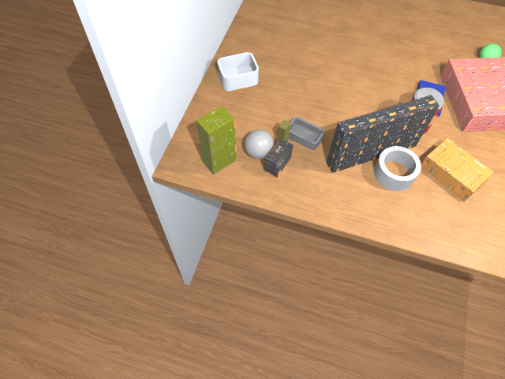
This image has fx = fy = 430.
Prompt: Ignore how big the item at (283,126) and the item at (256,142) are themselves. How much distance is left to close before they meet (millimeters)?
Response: 17

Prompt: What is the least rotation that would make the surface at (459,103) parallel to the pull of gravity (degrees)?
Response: 0

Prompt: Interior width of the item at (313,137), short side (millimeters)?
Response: 44

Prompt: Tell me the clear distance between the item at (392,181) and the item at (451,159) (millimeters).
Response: 23

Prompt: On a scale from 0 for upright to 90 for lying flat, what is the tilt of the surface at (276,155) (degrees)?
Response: 90

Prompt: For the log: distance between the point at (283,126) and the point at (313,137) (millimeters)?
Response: 115

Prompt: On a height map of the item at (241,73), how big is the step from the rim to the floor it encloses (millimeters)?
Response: 45

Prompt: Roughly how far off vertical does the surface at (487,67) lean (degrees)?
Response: 90

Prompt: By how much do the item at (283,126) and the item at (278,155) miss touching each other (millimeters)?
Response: 13

